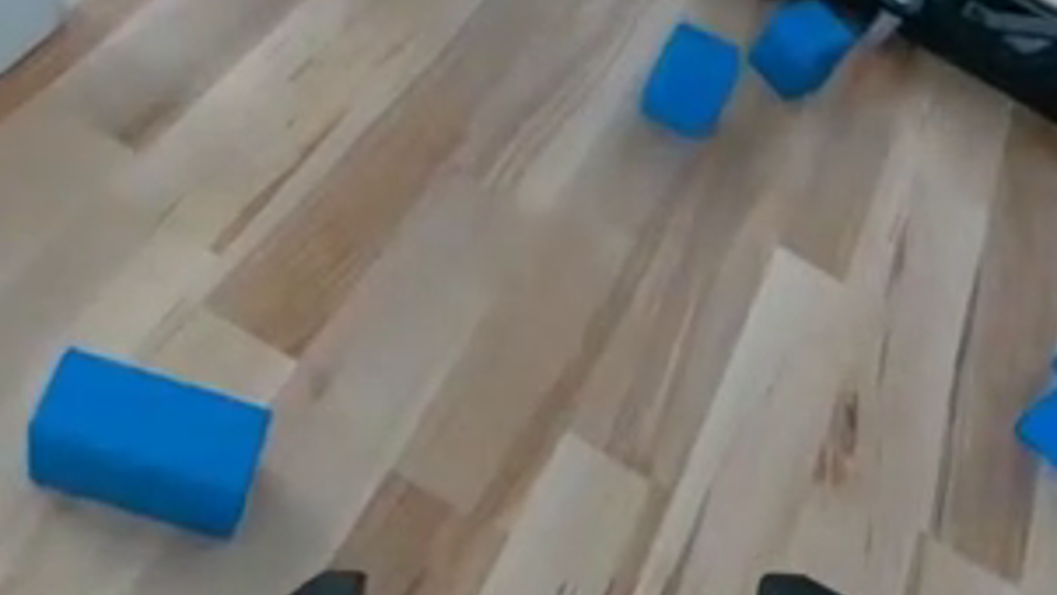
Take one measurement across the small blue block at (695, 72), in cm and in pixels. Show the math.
True size ≈ 4.5 cm
Endpoints: (670, 128), (713, 33)
Size in the image = √((713 - 670)² + (128 - 33)²) = 104 px
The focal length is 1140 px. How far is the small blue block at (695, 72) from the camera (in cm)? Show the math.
Depth = focal length × true size / size in the image = 1140 × 4.5 / 104 = 49.3 cm
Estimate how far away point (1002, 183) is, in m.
0.559
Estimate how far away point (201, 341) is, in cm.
37.3
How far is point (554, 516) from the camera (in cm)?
37.7
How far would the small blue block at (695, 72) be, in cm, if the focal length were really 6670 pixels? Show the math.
Depth = focal length × true size / size in the image = 6670 × 4.5 / 104 = 288.6 cm
